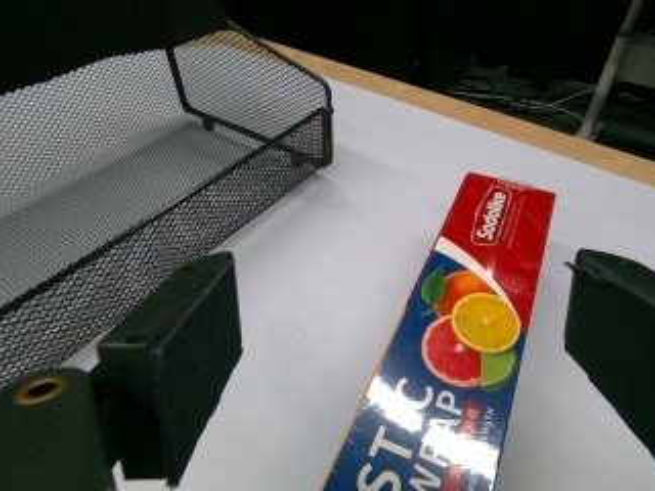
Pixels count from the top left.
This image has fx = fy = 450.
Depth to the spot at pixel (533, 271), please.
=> 20.3cm
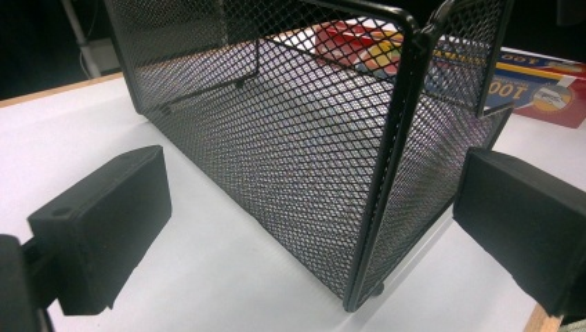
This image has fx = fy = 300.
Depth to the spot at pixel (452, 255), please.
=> 20.5cm
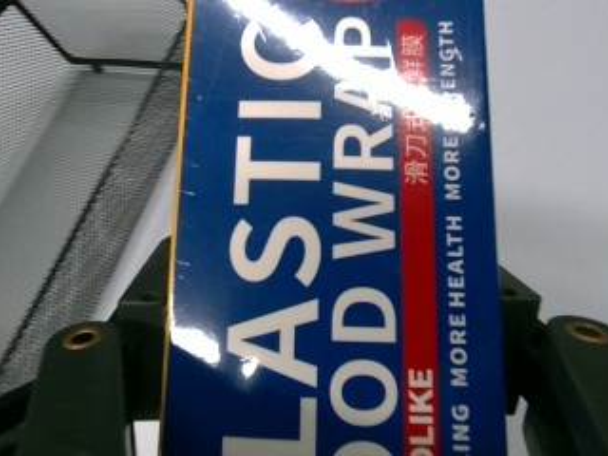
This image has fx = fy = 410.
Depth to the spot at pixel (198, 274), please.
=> 6.6cm
